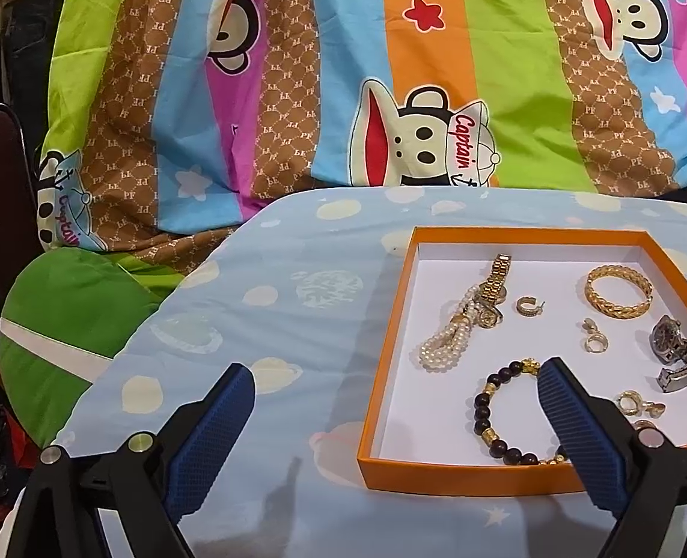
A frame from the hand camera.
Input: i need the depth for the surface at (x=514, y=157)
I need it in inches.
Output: Approximately 18.7 in.
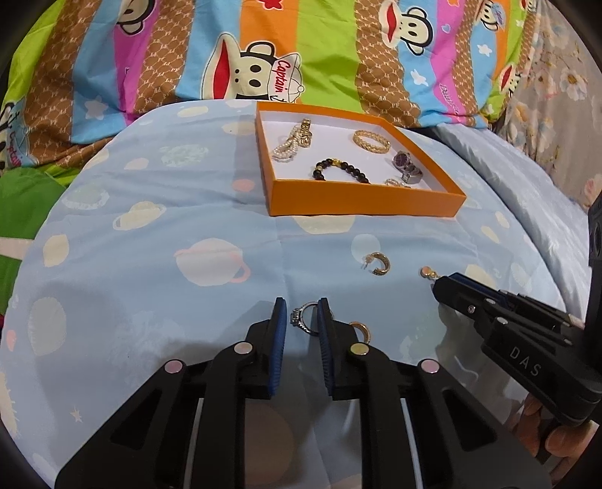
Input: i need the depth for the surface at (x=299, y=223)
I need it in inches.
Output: Approximately 6.7 in.
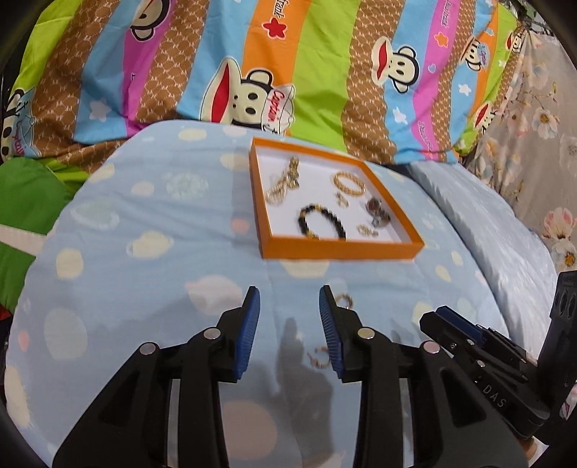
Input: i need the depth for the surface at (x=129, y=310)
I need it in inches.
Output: Approximately 5.1 in.
